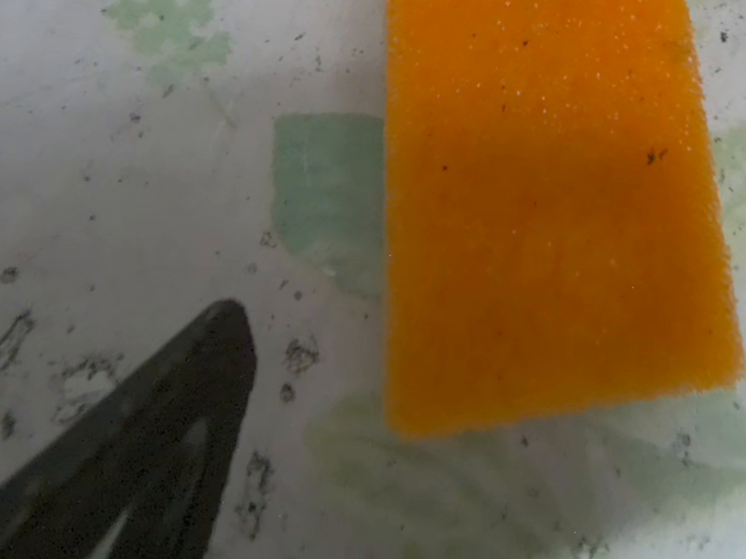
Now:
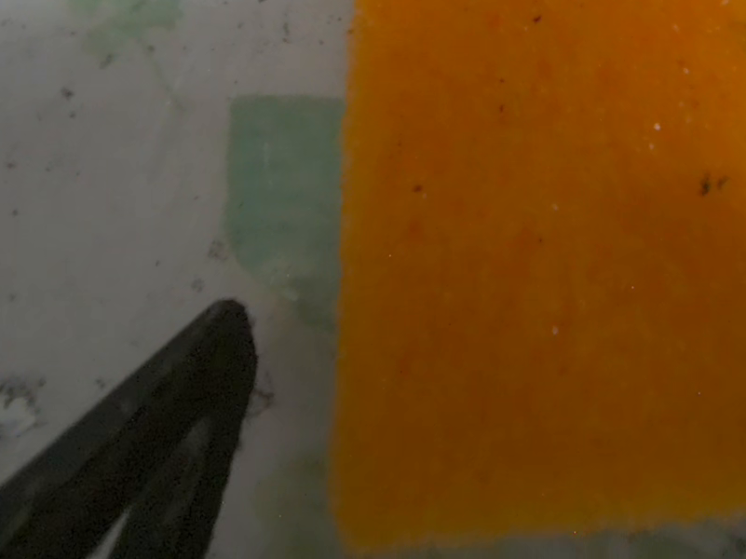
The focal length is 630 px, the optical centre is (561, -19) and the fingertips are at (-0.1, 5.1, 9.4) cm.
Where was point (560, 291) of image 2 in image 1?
[551, 238]
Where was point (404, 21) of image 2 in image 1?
[429, 46]
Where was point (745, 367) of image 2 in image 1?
[684, 284]
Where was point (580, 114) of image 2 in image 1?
[560, 110]
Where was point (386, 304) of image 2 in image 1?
[423, 254]
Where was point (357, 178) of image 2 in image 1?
[398, 162]
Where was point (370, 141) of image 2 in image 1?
[407, 134]
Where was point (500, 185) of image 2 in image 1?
[505, 163]
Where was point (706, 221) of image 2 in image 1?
[652, 182]
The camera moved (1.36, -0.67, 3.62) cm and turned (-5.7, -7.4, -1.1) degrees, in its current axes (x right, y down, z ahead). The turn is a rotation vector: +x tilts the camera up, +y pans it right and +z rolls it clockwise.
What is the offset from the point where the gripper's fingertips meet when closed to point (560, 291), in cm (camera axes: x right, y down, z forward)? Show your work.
In image 1: (551, 238)
Lens distortion: small
Without the rotation = (551, 238) rotated by (5.7, 7.4, 1.1) degrees = (627, 169)
Disparity in y = 169 − 291 = -122 px
Pixels from centre = 169 − (-19) = 188 px
Depth = (focal length × move down − pixels from centre × move ahead) ÷ disparity = (630 × (-0.67) − 188 × 3.62) ÷ (-122) = (-422.1 − 680.56) ÷ (-122) = -1102.66 ÷ (-122) = 9.0 cm
Right of the camera ≈ 0.0 cm
Down from the camera ≈ 4.2 cm
From the fingertips = (right, down, depth) − fingertips = (0.0, 4.2, 9.0) − (-0.1, 5.1, 9.4) = (0.1, -0.9, -0.4) cm
If I closed now, would that point be between the fingertips? maybe
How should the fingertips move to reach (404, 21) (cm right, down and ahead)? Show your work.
In image 1: (429, 46)
Lens distortion: small
Without the rotation = (429, 46) rotated by (5.7, 7.4, 1.1) degrees = (512, -19)
Disparity in x = 512 − 404 = 108 px
Pixels from centre = 512 − 561 = -49 px
Depth = (focal length × move right − pixels from centre × move ahead) ÷ disparity = (630 × 1.36 − (-49) × 3.62) ÷ 108 = (856.8 − (-177.38)) ÷ 108 = 1034.18 ÷ 108 = 9.6 cm
Right of the camera = (x − centre x) × depth ÷ focal length = (404 − 561) × 9.6 ÷ 630 = -2.4 cm
Down from the camera = (y − centre y) × depth ÷ focal length = (21 − (-19)) × 9.6 ÷ 630 = 0.6 cm
From the fingertips = (right, down, depth) − fingertips = (-2.4, 0.6, 9.6) − (-0.1, 5.1, 9.4) = (-2.3, -4.5, 0.2) cm
If I closed now, would that point be between the fingertips? no
